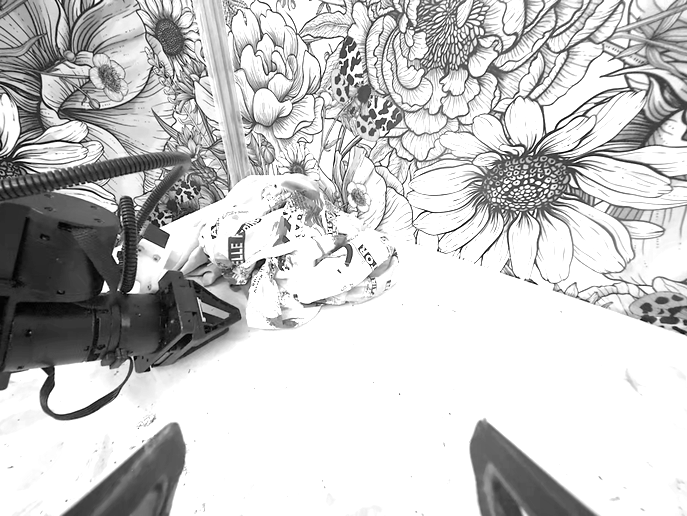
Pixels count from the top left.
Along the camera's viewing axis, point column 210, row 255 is 38.0 centimeters out.
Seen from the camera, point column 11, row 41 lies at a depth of 40.5 centimeters.
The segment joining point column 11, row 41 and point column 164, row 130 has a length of 22.9 centimeters.
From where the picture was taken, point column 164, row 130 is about 60.9 centimeters away.
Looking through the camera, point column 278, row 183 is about 44.6 centimeters away.
